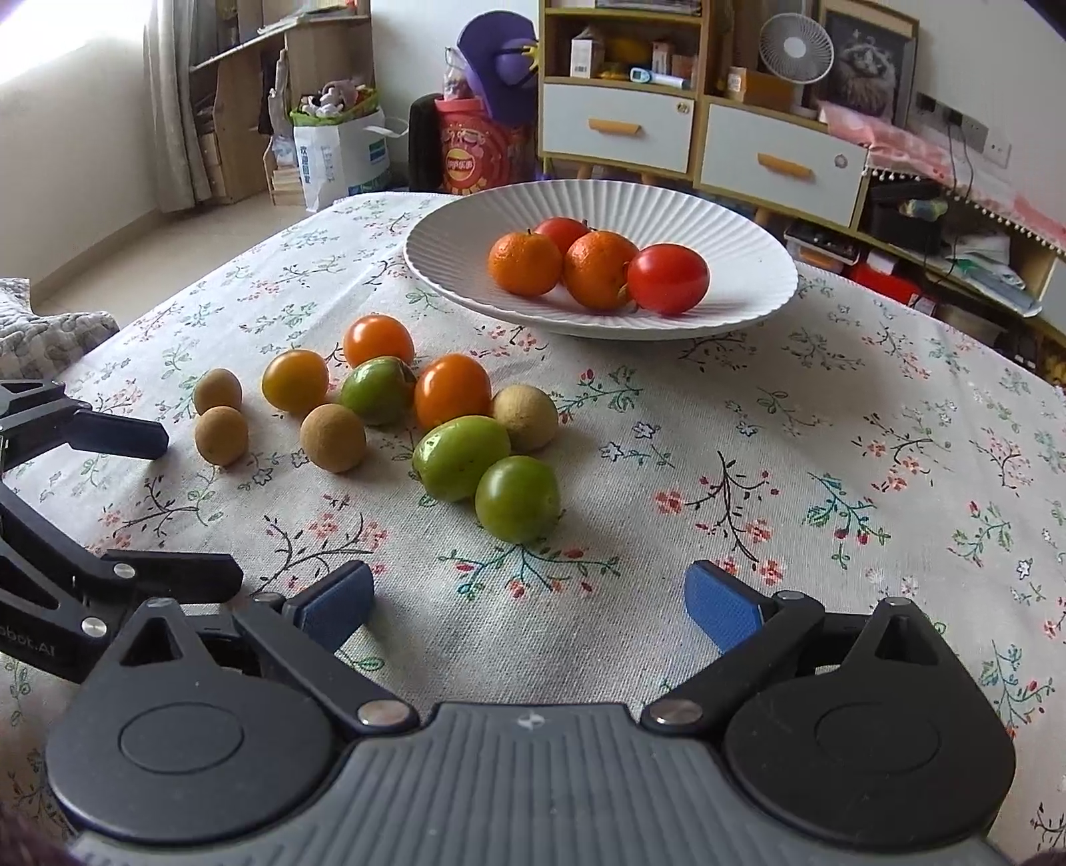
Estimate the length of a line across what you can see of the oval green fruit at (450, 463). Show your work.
Real span: about 3.2 cm
Edges: (427, 491), (489, 418)
Span in the image = sqrt((489 - 427)^2 + (491 - 418)^2) = 96 px
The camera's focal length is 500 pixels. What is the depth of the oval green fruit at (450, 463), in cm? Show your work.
Distance from the camera = focal length * real span / span in the image = 500 * 3.2 / 96 = 16.7 cm
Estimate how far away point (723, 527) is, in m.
0.164
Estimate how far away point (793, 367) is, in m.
0.232
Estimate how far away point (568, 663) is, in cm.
13.1
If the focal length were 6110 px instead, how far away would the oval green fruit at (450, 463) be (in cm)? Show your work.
Distance from the camera = focal length * real span / span in the image = 6110 * 3.2 / 96 = 203.7 cm
